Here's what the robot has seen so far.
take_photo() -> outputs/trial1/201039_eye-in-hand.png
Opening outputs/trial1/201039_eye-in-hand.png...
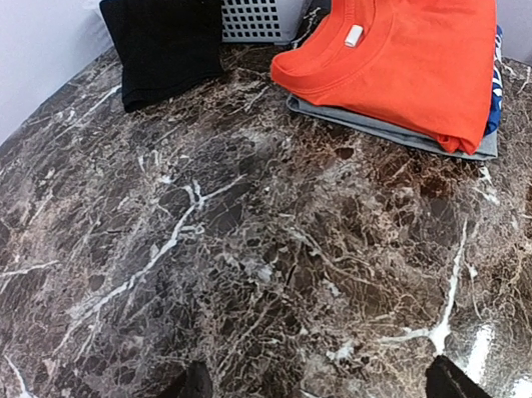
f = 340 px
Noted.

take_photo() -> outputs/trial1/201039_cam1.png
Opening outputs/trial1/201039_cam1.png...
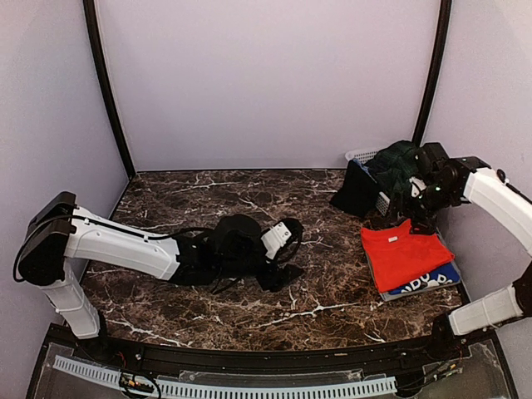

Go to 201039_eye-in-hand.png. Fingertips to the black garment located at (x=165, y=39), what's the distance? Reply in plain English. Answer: The black garment located at (x=165, y=39) sits 435 mm from the gripper's fingertips.
